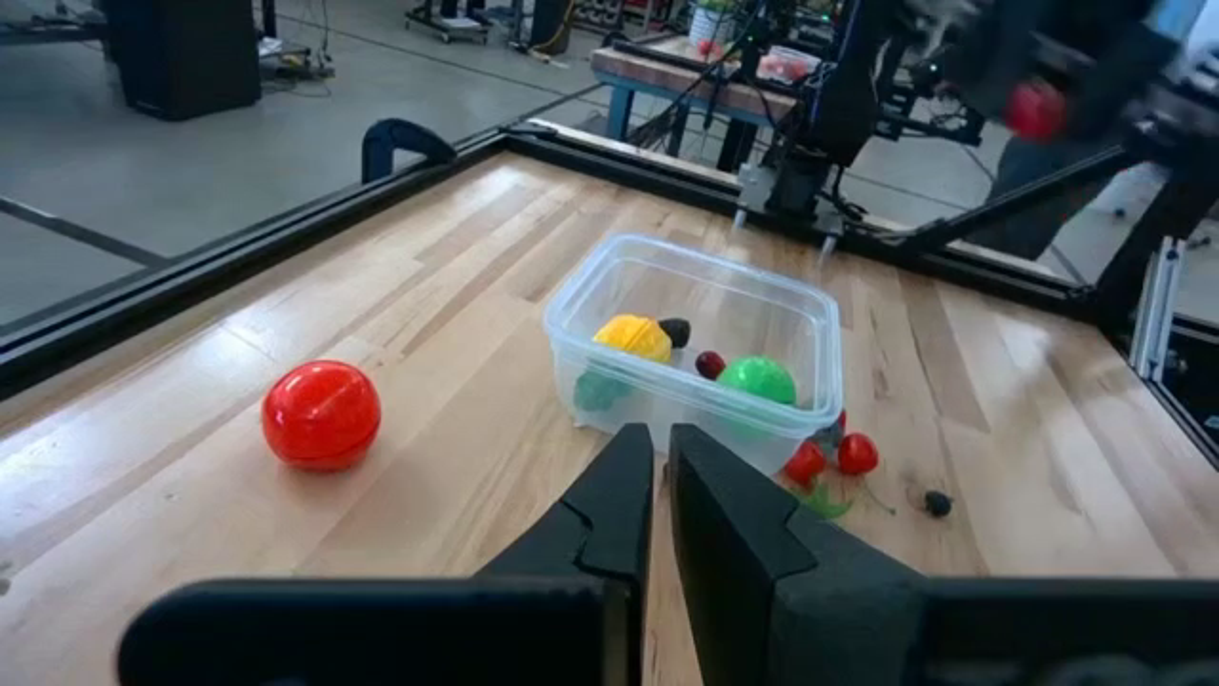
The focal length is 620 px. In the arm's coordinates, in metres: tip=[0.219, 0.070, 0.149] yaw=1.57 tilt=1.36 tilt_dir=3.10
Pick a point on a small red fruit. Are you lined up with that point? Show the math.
Small red fruit: at (858, 450)
Spot straight below the gripper: below the picture
Gap right in the picture ~ 0.169 m
Gap up in the picture ~ 0.202 m
Picture right, in the arm's axes = (cos(yaw), sin(yaw)) = (cos(1.57), sin(1.57)) = (0.001, 1.000)
Picture up, in the arm's axes = (-sin(yaw), cos(yaw)) = (-1.000, 0.001)
Move = gap right * picture right + gap up * picture up = 0.169 * (0.001, 1.000) + 0.202 * (-1.000, 0.001) = (-0.202, 0.169) m
Target = tip + move = (0.219, 0.070) + (-0.202, 0.169) = (0.017, 0.239) m
Distance to move = sqrt((-0.202)**2 + 0.169**2) = 0.263 m
Lined up (within 0.02 m)? 0.263 >= 0.02, so no
